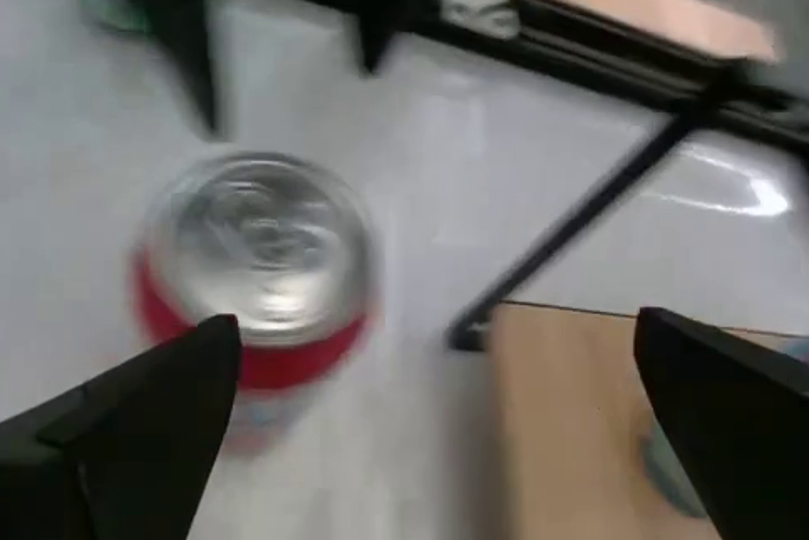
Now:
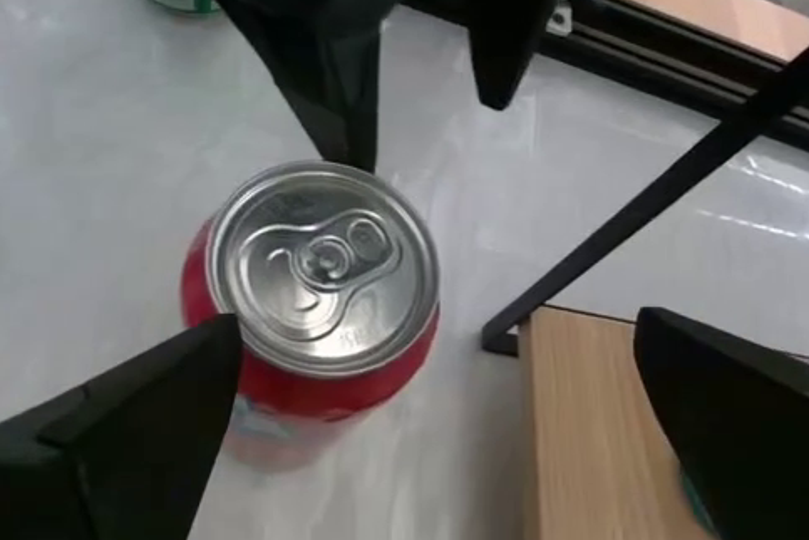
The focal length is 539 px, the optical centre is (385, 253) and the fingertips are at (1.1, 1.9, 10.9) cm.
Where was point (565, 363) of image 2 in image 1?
[531, 355]
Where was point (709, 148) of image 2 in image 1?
[646, 149]
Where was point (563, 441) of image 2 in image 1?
[534, 431]
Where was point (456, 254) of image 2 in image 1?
[413, 252]
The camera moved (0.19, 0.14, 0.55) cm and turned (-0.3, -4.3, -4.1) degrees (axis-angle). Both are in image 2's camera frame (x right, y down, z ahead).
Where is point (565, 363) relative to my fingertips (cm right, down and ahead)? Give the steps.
Same point in image 1: (531, 355)
Lens distortion: small
Without the rotation = (531, 355) rotated by (0.3, 4.3, 4.1) degrees = (567, 366)
Disparity in y = 366 - 363 = 3 px, too small to triangulate
Estimated depth: about 21.3 cm
Right of the camera = (x - centre x) * depth / focal length = (565 - 385) * 21.3 / 539 = 7.1 cm
Down from the camera = (y - centre y) * depth / focal length = (363 - 253) * 21.3 / 539 = 4.3 cm
From the fingertips = (right, down, depth) - fingertips = (7.1, 4.3, 21.3) - (1.1, 1.9, 10.9) = (6.0, 2.4, 10.4) cm
Is that point where the fingertips would close? no
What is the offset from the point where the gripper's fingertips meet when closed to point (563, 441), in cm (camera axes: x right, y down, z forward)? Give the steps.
Same point in image 1: (534, 431)
Lens distortion: small
Without the rotation = (534, 431) rotated by (0.3, 4.3, 4.1) degrees = (565, 444)
Disparity in y = 444 - 441 = 3 px, too small to triangulate
Estimated depth: about 19.7 cm
Right of the camera: about 6.6 cm
Down from the camera: about 7.0 cm
From the fingertips = (right, down, depth) - fingertips = (6.6, 7.0, 19.7) - (1.1, 1.9, 10.9) = (5.5, 5.1, 8.8) cm
Is that point where the fingertips would close? no
